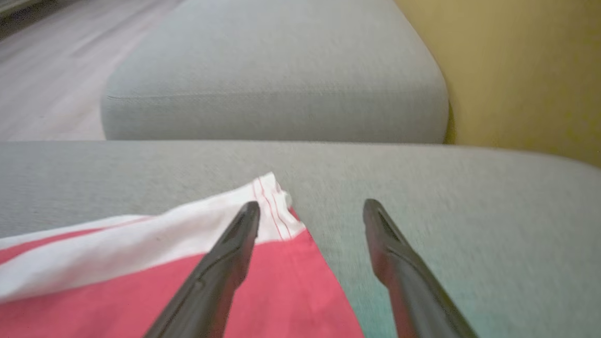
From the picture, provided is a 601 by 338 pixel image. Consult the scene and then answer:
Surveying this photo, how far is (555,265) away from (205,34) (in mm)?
539

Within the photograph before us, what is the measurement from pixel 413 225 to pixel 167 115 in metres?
0.37

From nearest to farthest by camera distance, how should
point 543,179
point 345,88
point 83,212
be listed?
point 83,212, point 543,179, point 345,88

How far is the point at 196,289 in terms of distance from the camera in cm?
6.8

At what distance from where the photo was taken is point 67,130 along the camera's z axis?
93.3 cm

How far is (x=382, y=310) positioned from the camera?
127mm

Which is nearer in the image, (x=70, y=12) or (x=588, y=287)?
(x=588, y=287)

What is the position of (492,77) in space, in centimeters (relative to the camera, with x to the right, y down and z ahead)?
(26.0, -12.5, 34.6)

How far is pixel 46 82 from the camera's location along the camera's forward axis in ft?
3.94

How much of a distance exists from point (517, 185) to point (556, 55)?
0.18m

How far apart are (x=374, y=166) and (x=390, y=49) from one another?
302 millimetres

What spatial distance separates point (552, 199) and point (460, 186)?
0.07 metres

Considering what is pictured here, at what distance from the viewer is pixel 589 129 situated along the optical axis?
0.28 metres

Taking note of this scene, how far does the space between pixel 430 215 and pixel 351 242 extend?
6.1 centimetres

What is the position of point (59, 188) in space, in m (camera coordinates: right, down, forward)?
(-0.190, 0.015, 0.201)

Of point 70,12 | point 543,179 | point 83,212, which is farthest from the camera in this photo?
point 70,12

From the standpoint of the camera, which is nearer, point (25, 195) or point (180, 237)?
point (180, 237)

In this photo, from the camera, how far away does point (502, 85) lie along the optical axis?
330 mm

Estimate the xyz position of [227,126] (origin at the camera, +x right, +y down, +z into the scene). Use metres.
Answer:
(-0.109, -0.063, 0.396)

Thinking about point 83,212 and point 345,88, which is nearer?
point 83,212

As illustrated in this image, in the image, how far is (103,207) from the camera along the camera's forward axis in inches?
7.23

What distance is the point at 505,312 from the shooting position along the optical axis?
0.409 feet

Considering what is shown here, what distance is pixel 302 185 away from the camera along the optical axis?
198 millimetres
